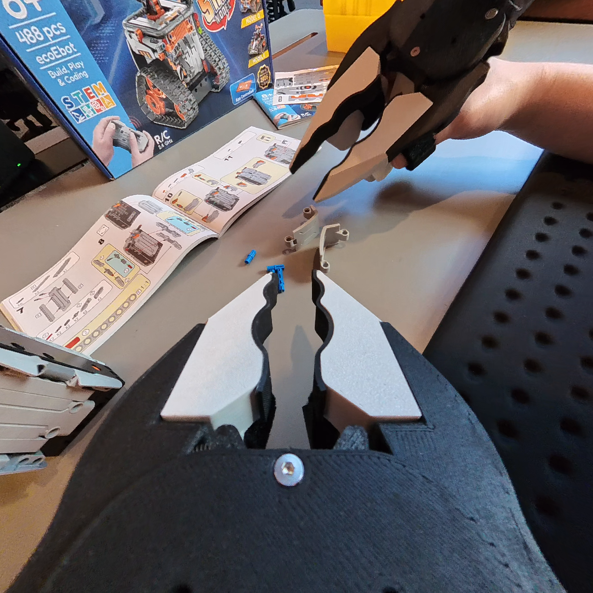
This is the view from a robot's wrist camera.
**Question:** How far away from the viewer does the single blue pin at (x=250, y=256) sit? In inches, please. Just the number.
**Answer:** 9.3

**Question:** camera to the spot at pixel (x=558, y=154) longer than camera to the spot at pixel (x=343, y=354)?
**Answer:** yes

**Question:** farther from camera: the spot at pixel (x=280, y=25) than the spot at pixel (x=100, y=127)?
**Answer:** yes

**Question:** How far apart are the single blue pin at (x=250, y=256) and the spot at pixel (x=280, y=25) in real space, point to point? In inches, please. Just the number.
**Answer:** 29.1

